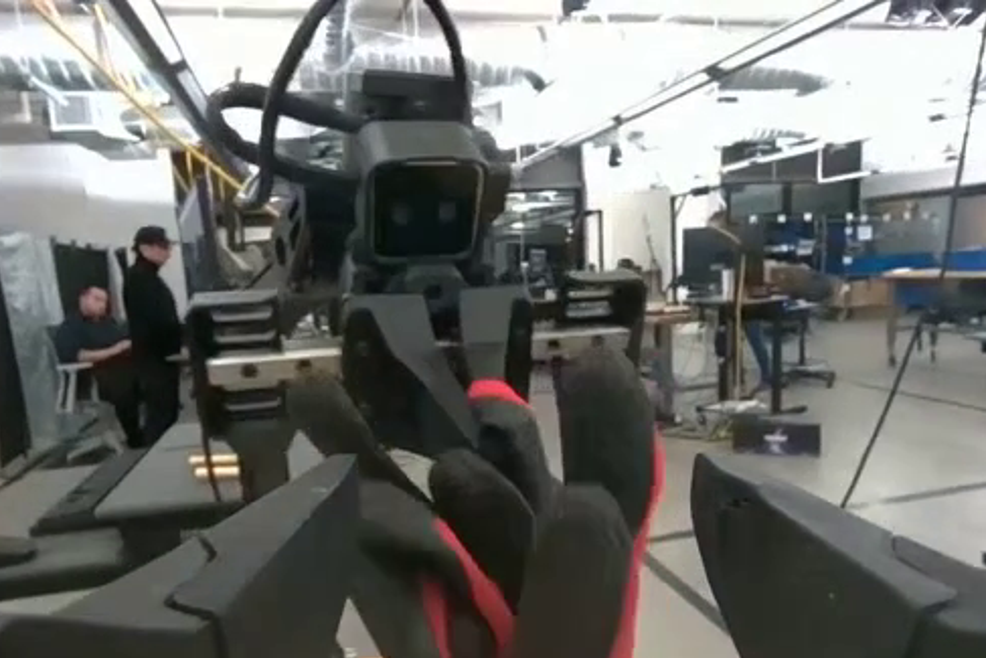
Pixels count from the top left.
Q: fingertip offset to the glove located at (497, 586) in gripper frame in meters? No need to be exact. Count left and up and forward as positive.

[+0.00, -0.05, +0.04]

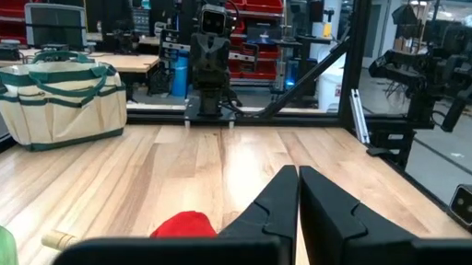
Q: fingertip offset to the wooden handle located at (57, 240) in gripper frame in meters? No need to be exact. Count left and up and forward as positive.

[+0.23, -0.15, +0.14]

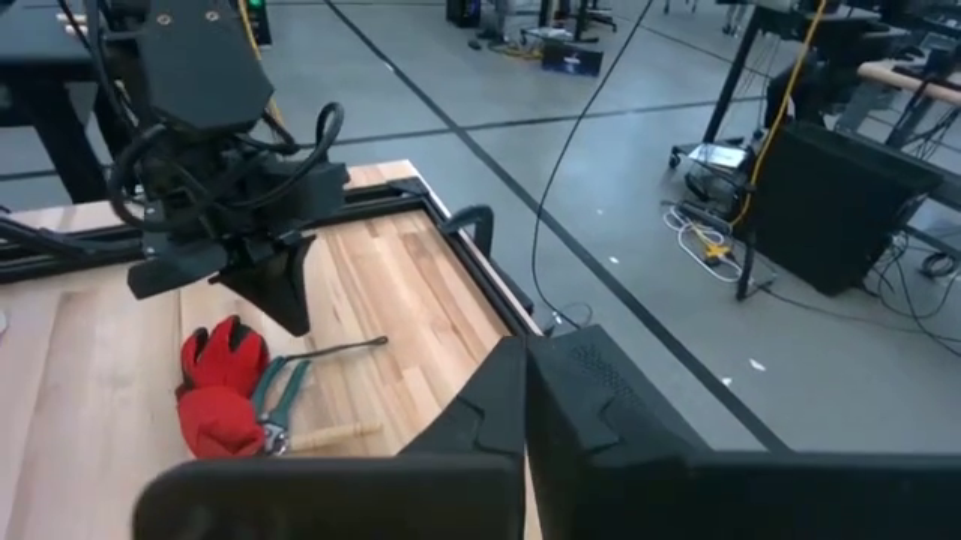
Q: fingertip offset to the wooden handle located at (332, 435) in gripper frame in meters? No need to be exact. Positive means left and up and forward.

[+0.16, -0.27, +0.31]

